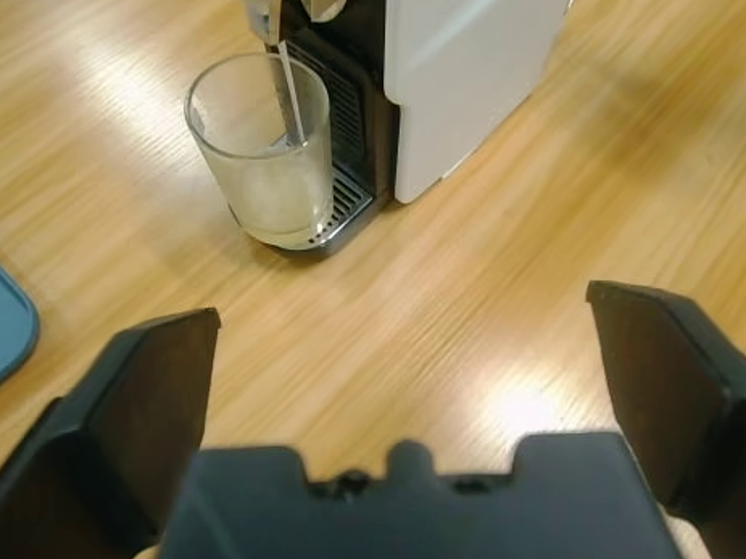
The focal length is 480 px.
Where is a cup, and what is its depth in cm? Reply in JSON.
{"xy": [253, 105], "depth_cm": 28.5}
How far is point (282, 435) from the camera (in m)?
0.29
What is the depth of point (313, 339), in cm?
31.9
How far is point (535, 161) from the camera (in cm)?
38.4
